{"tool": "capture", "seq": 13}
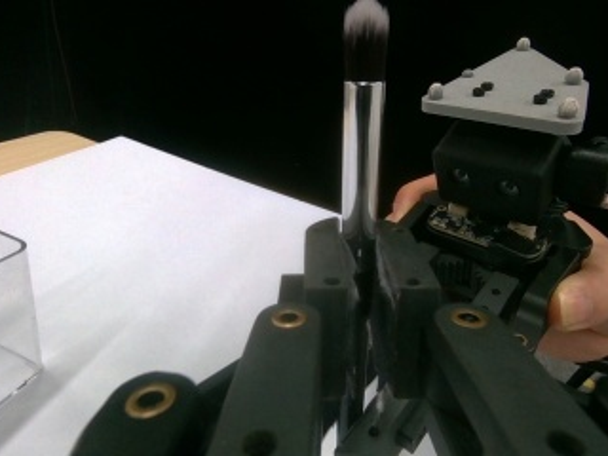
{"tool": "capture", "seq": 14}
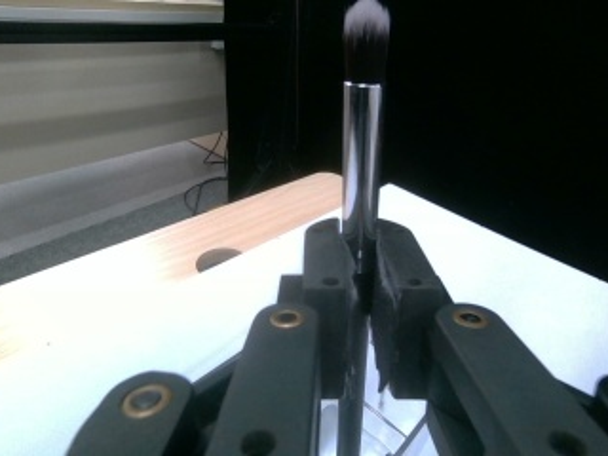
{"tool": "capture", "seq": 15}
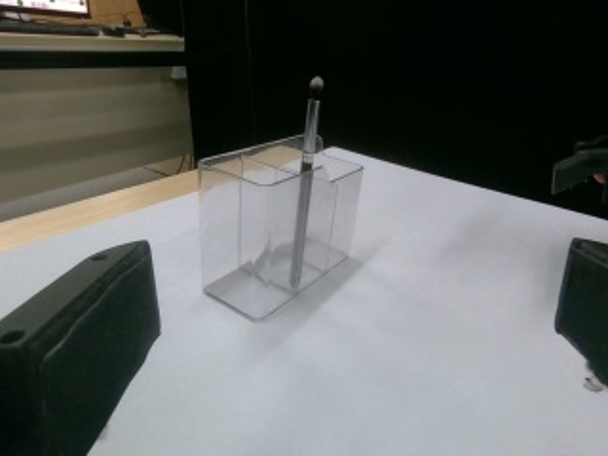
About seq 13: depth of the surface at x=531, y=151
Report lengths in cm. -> about 14.1 centimeters
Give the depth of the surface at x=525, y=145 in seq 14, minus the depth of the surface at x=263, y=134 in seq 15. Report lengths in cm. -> -66.9 centimeters
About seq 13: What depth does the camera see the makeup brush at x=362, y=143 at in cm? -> about 8.5 centimeters
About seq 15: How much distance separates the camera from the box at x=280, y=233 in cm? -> about 26.4 centimeters
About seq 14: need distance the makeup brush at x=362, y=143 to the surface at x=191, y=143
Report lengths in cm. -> about 215.2 centimeters
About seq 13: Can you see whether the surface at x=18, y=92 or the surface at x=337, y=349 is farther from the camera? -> the surface at x=18, y=92
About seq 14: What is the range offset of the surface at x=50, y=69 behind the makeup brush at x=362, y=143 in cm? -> about 109.9 centimeters
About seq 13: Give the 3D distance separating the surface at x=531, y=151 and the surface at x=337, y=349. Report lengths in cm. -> about 10.8 centimeters
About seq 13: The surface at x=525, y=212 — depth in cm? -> about 14.9 centimeters
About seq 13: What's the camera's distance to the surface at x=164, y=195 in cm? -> about 43.3 centimeters
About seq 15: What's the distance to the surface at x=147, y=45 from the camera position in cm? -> about 150.4 centimeters
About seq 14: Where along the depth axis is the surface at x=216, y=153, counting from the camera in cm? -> about 210.6 centimeters
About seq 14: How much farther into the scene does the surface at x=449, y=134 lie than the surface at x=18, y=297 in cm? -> about 67.2 centimeters
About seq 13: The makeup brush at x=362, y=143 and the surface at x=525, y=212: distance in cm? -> about 9.5 centimeters
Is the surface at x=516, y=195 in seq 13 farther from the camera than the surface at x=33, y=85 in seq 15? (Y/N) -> N
